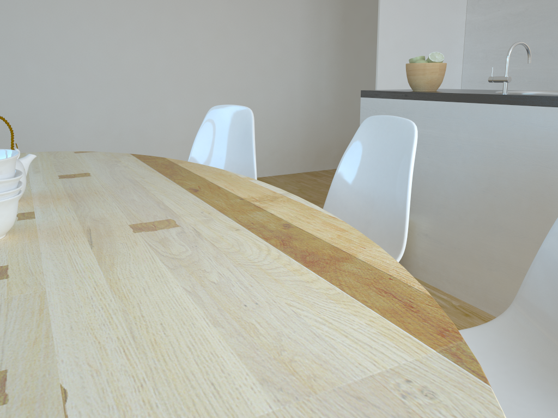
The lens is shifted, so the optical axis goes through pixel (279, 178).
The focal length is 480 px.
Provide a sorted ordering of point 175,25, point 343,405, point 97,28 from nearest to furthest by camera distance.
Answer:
1. point 343,405
2. point 97,28
3. point 175,25

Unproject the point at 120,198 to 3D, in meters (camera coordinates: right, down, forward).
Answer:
(-0.40, 0.05, 1.20)

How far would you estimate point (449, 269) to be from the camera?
2.29 metres

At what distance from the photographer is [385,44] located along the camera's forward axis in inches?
152

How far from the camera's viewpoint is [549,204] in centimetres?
182

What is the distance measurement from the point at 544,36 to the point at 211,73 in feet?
9.27

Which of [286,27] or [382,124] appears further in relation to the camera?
[286,27]

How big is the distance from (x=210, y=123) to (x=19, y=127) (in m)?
2.44

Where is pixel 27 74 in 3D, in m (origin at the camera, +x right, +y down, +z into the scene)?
(-2.03, -0.84, 3.90)

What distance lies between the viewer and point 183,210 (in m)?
1.09

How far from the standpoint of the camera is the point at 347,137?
5.52 meters

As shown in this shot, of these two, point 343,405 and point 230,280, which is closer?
point 343,405

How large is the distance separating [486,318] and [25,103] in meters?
3.69

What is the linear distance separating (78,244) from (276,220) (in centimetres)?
38

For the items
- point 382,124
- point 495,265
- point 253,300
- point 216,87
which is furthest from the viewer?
point 216,87

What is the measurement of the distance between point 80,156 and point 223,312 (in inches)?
57.4

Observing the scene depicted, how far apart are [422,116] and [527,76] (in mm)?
1947

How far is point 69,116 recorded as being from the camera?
410cm

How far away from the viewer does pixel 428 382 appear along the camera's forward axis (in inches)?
18.6

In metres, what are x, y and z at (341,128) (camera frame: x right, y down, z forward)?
(0.71, -0.56, 5.46)

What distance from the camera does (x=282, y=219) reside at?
102cm

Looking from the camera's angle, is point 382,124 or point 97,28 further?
point 97,28

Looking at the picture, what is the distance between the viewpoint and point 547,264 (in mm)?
1011
